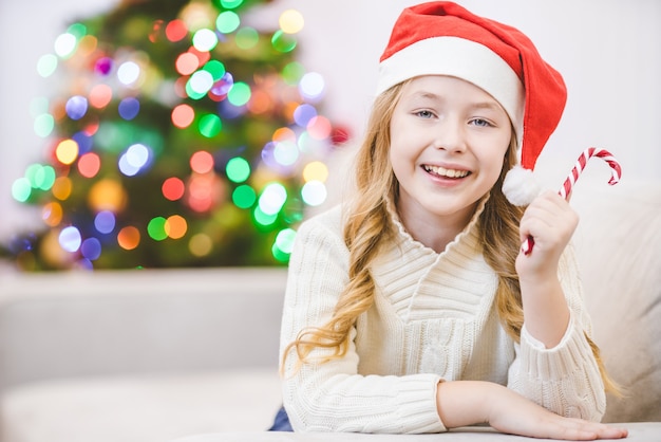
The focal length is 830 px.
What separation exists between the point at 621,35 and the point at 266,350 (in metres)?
2.37

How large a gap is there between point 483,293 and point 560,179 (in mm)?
390

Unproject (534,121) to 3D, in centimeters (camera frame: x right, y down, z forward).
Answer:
(29, -14, 118)

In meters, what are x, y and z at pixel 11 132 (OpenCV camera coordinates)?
(-1.57, -0.43, 4.09)

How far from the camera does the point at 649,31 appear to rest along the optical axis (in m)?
3.80

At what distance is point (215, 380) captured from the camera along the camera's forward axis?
2199 mm

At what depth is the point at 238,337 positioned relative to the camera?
237 cm

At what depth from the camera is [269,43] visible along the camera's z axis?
305 centimetres

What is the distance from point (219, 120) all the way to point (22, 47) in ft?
5.38

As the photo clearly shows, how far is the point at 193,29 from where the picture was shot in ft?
9.82

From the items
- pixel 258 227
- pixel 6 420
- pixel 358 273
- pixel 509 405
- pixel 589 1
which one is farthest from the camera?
pixel 589 1

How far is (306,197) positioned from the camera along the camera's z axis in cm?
305

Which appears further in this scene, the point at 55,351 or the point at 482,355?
the point at 55,351

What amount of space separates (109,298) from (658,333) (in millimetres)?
1477

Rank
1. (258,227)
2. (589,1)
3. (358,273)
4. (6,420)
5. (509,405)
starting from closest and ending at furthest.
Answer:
(509,405) → (358,273) → (6,420) → (258,227) → (589,1)

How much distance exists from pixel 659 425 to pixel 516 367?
0.70 ft

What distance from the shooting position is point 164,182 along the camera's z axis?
3.03 meters

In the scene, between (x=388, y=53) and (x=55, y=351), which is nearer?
(x=388, y=53)

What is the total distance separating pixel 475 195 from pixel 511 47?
22cm

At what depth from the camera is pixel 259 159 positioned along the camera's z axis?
9.96 feet

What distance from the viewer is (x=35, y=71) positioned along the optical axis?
412cm

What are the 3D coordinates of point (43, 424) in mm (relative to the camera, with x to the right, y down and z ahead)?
(-618, 438, 1794)

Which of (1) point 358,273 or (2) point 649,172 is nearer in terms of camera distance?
(1) point 358,273
